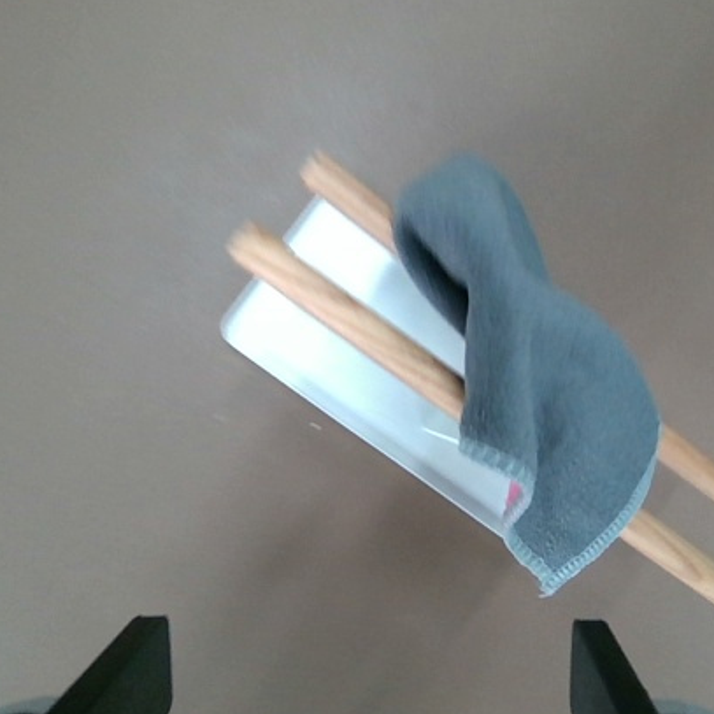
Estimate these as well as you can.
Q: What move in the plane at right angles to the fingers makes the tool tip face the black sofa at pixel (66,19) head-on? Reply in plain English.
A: I don't see the black sofa anywhere in the frame.
Q: Is the towel at pixel (544,386) on the gripper's line, within 0.05 metres? (yes/no)
A: no
